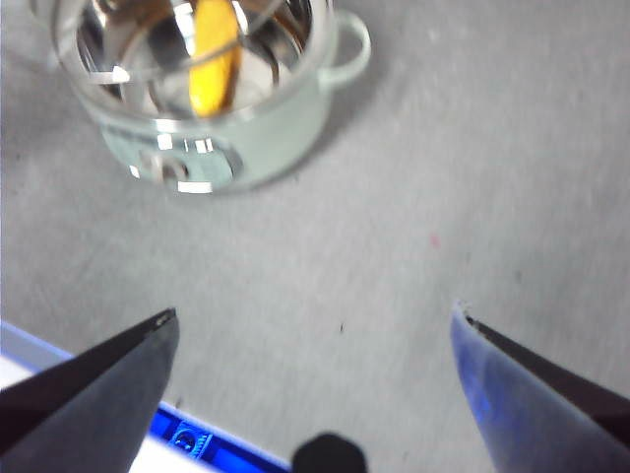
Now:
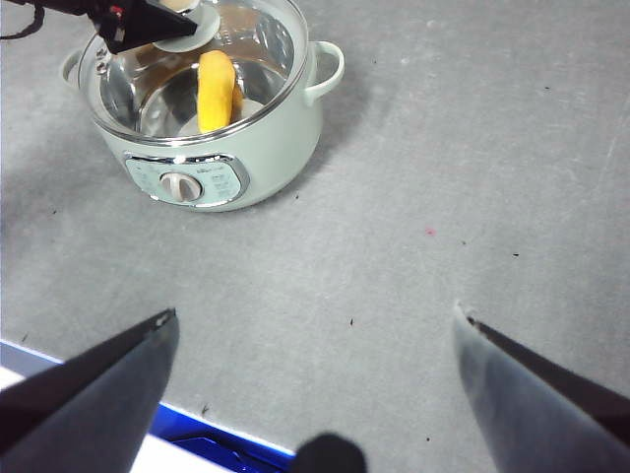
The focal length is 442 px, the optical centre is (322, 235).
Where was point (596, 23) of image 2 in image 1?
out of view
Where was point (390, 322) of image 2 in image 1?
[381, 334]
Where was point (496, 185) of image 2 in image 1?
[511, 198]
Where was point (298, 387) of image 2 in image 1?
[279, 393]
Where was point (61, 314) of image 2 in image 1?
[23, 281]
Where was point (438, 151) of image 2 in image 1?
[456, 148]
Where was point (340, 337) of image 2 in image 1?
[327, 344]
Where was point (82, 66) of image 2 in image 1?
out of view
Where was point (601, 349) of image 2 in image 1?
hidden
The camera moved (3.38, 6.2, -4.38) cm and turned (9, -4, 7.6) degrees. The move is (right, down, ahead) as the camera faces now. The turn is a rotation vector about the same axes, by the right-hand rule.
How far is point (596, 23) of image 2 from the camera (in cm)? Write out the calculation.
Match in image 1: out of view, so can't triangulate
Depth by eye ≈ 61.1 cm
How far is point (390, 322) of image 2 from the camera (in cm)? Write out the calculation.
Match in image 1: (381, 334)
Lens distortion: small
Corrected for the turn = (381, 334) rotated by (-9, 4, -7.6) degrees = (435, 400)
Shift in y = 400 - 322 = 78 px
Pixels from centre = 400 - 235 = 165 px
Depth = (focal length · move down - pixels from centre · move ahead) / shift = (442 · 6.2 - 165 · (-4.38)) / 78 = (2740.4 - (-722.7)) / 78 = 3463.1 / 78 = 44.4 cm
